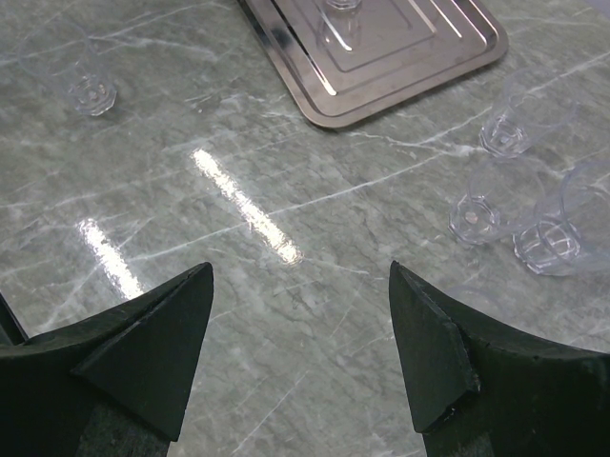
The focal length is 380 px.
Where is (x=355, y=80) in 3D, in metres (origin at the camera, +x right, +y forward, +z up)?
(0.048, 0.417, 0.162)

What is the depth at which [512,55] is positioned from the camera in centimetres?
43.1

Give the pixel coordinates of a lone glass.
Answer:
[92, 92]

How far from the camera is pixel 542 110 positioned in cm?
40.7

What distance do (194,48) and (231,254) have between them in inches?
9.95

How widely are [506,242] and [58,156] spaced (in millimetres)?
460

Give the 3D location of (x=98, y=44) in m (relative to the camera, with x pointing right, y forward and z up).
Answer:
(-0.249, 0.433, 0.213)

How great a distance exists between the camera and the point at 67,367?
0.204 ft

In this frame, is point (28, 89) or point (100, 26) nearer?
point (28, 89)

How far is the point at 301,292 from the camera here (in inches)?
13.50

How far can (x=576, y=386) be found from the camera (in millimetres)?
46

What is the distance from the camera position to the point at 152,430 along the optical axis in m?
0.09

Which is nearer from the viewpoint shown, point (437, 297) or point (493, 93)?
point (437, 297)

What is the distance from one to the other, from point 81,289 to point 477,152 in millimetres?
411

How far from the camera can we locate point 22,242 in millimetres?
357

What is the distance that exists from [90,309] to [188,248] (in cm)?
10.2

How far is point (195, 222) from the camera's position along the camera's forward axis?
364mm

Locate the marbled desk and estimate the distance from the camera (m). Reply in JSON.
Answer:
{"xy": [286, 171], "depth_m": 0.382}

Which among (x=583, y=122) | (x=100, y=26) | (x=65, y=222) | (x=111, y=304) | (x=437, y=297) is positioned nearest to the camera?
(x=437, y=297)
